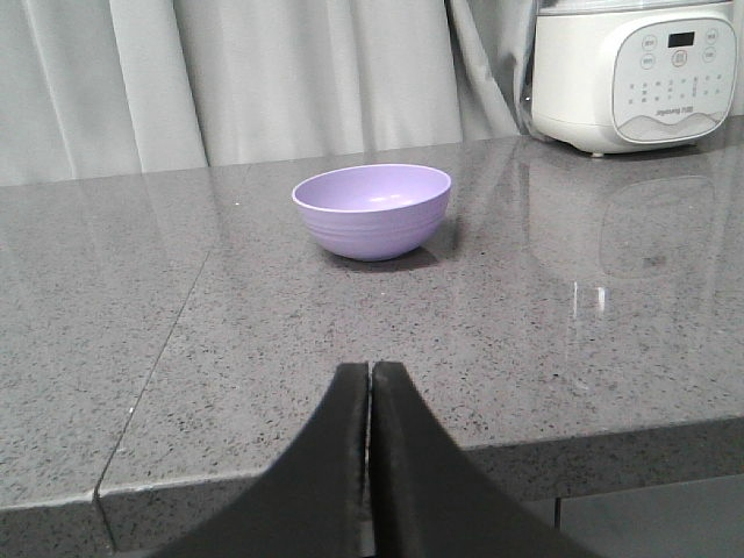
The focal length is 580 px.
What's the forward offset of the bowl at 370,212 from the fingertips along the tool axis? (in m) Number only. 0.30
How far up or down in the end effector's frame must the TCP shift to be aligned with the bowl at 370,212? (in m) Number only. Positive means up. -0.05
